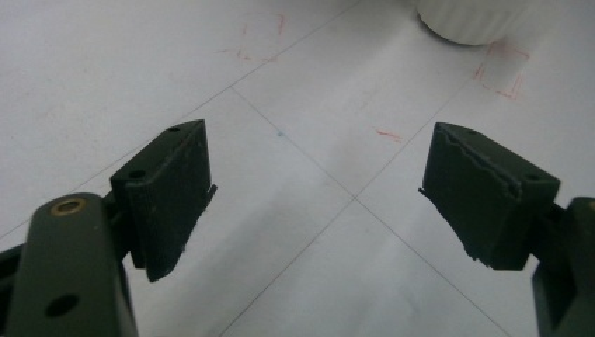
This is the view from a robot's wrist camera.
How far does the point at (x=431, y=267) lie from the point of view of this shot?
5.2 in

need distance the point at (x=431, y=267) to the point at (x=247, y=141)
4.1 in

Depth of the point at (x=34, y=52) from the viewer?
6.9 in

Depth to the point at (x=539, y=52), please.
7.8 in

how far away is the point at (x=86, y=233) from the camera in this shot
2.5 in

